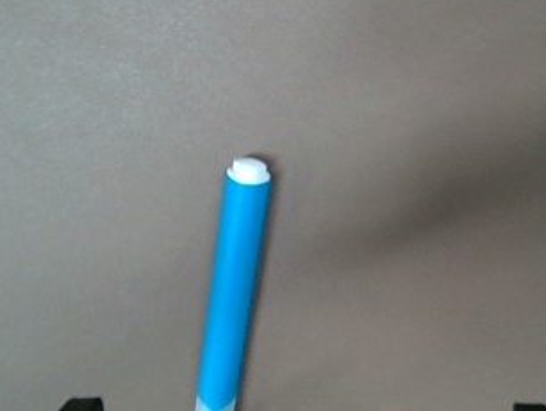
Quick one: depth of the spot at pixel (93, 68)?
~25.5 cm
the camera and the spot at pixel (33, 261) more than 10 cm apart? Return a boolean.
True
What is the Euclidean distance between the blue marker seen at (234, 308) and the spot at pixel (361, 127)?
~8.2 cm
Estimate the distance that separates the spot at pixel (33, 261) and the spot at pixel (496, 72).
~19.0 cm
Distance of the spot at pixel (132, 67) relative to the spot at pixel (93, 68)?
~1.5 cm
